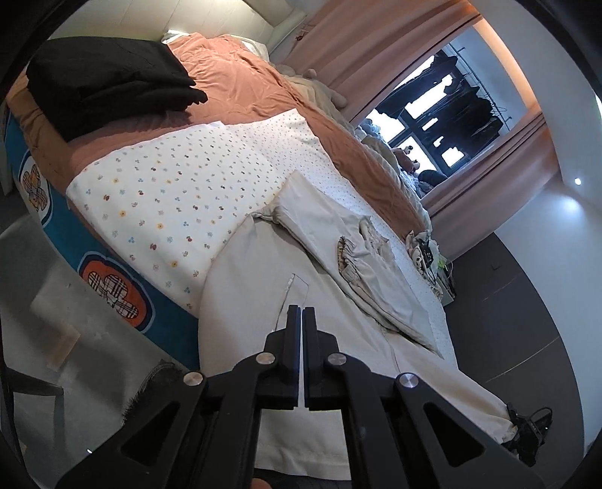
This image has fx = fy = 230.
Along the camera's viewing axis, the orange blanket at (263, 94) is 746mm out.
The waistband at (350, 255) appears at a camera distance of 489mm.
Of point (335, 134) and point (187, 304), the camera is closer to point (187, 304).
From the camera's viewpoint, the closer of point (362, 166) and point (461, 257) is point (362, 166).
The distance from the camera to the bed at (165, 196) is 243mm.
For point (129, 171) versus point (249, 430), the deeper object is point (129, 171).
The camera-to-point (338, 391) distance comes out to 65mm.
